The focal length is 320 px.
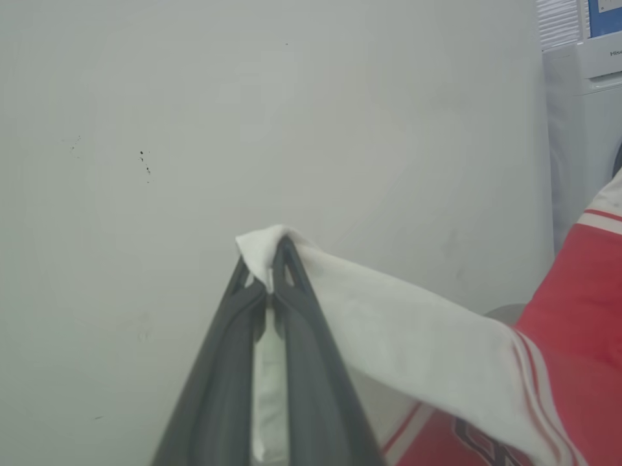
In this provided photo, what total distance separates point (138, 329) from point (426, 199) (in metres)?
0.624

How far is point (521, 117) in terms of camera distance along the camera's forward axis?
2.616ft

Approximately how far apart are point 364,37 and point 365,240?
40.0cm

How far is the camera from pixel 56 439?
0.441 metres

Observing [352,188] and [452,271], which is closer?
[352,188]

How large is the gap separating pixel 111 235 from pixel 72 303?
115 mm

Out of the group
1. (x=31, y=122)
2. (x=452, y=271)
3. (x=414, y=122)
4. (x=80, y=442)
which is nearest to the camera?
(x=31, y=122)

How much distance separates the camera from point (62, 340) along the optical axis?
0.433 m

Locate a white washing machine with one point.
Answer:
[598,83]

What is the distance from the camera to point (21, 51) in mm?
370

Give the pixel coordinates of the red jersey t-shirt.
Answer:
(612, 336)

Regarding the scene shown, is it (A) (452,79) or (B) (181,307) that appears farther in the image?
(A) (452,79)

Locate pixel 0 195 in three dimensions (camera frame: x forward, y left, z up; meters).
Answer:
(0.381, 0.424, 0.051)

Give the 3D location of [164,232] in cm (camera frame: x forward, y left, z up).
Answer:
(48.7, 23.5, 0.0)

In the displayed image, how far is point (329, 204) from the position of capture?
62.1 cm

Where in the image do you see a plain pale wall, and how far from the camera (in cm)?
[62,195], 41.5 cm

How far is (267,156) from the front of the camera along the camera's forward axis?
1.806ft

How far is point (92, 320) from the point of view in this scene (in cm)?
45.0

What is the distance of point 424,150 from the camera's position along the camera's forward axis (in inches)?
27.76

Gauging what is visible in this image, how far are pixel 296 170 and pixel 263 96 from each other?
0.461ft
